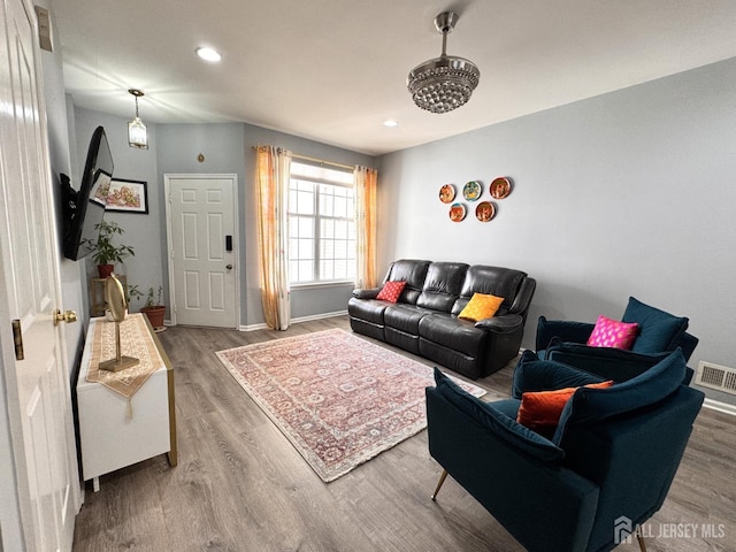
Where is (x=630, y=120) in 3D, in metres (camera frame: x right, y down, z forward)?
(2.35, -1.40, 2.74)

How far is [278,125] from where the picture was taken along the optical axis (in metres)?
3.92

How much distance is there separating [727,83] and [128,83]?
499 cm

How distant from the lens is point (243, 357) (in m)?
3.22

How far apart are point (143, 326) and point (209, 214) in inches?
81.5

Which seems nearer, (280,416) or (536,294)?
(280,416)

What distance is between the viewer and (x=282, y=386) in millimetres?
2621

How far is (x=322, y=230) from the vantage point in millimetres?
4887

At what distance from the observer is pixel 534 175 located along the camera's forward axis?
341 cm

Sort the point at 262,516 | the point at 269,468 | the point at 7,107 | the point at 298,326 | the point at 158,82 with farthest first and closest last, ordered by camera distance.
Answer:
the point at 298,326 > the point at 158,82 > the point at 269,468 > the point at 262,516 > the point at 7,107

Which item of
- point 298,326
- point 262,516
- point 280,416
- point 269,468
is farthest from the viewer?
point 298,326

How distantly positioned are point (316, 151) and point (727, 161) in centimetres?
422

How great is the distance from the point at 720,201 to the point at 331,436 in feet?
11.1

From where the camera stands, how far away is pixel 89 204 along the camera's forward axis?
1.59 m

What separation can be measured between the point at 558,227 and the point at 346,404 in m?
2.81

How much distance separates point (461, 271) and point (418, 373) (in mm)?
1525

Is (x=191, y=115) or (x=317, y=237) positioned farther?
(x=317, y=237)

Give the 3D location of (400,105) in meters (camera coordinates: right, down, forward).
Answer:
(0.34, -1.79, 3.20)

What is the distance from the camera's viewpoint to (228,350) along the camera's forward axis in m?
3.40

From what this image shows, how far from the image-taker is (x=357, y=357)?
3.31 meters

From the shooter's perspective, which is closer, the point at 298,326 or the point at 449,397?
the point at 449,397

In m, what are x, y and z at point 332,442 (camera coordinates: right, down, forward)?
(-0.22, 1.06, 1.95)

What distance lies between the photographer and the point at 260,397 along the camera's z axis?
8.04 ft
